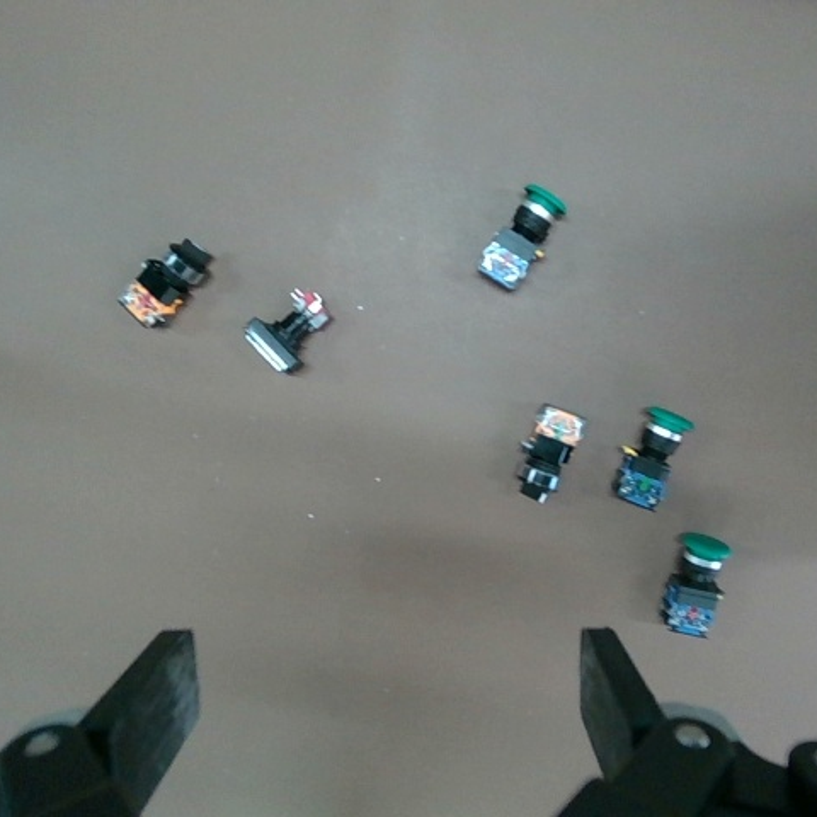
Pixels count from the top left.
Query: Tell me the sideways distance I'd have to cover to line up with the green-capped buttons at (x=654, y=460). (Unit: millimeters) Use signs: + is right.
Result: 193
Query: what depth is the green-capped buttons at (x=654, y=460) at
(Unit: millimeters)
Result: 528
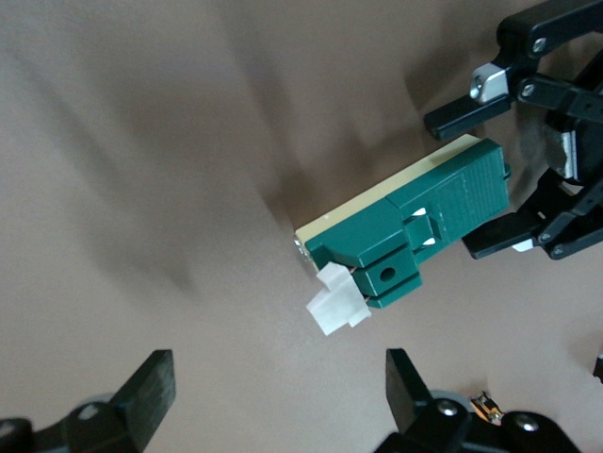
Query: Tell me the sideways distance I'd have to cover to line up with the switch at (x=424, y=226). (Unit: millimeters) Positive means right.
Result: 77
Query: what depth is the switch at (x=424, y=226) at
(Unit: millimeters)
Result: 199
